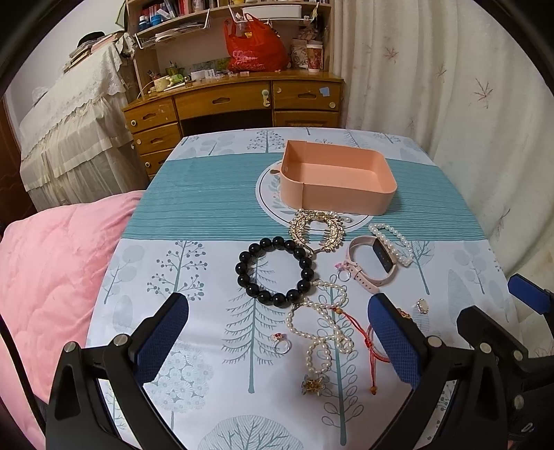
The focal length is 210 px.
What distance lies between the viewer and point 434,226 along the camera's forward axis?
0.278 meters

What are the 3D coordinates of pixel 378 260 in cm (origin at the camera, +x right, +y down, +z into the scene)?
(13.1, 3.2, 24.7)

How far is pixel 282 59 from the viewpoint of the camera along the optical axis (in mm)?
871

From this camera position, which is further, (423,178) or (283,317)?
(423,178)

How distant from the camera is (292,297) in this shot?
211 mm

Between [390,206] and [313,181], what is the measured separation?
137mm

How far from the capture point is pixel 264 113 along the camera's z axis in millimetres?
952

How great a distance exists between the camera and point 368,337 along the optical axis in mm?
187

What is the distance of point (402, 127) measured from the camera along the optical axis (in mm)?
552

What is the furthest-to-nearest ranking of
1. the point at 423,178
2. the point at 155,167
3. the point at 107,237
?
the point at 155,167
the point at 107,237
the point at 423,178

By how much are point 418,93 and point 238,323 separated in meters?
0.709

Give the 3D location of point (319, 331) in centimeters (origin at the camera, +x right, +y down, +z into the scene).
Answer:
(4.5, 9.9, 19.8)

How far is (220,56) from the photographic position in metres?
1.034

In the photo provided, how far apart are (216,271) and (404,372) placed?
0.225m

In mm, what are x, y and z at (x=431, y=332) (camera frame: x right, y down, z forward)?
(181, 113, 179)

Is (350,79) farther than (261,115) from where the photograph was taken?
No

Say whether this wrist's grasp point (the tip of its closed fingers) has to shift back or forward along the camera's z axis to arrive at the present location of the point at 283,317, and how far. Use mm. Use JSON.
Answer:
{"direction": "forward", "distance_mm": 80}

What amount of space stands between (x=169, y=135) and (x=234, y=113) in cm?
38.0

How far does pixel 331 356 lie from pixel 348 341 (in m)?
0.023

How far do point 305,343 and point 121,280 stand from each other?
0.840ft

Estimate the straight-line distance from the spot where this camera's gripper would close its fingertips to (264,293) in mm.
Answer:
90

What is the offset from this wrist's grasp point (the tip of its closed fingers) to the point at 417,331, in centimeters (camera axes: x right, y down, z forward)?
(6.0, 0.6, -6.2)

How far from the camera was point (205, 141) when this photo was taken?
0.480 m

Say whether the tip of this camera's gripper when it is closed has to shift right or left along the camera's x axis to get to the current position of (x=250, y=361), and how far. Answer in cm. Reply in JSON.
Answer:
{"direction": "left", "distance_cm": 2.5}

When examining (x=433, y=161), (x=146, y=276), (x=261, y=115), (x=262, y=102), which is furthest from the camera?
(x=261, y=115)

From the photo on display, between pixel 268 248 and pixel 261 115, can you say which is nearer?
pixel 268 248

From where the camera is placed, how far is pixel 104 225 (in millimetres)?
481
